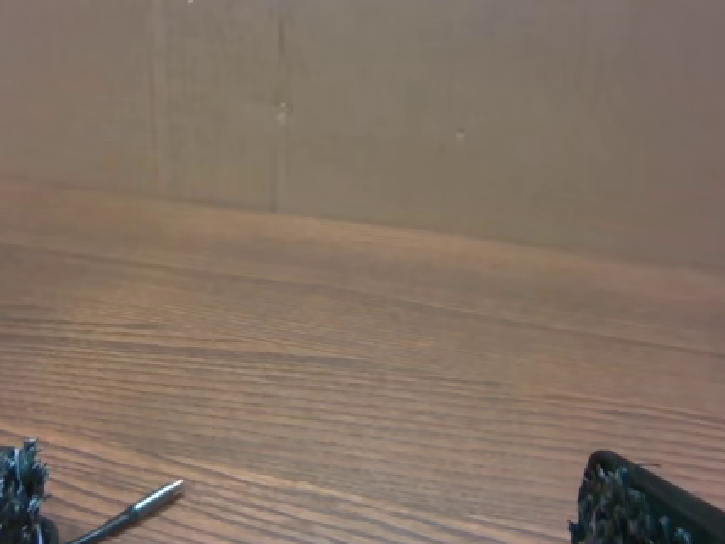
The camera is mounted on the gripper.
(1) What's the range from the camera to point (58, 224)? Tell me briefly.
Solution: The distance between the lens and point (58, 224) is 55.8 cm.
(2) Which has the lower depth value, point (320, 273) or point (295, 487)? Use a full sentence.
Solution: Of point (320, 273) and point (295, 487), the lower depth value goes to point (295, 487).
(3) Say the depth of point (532, 112). Use a full sentence.
Solution: The distance between the camera and point (532, 112) comes out to 56.3 cm.
(4) Point (607, 200) — depth? Tell me briefly.
Solution: Point (607, 200) has a depth from the camera of 59.3 cm.
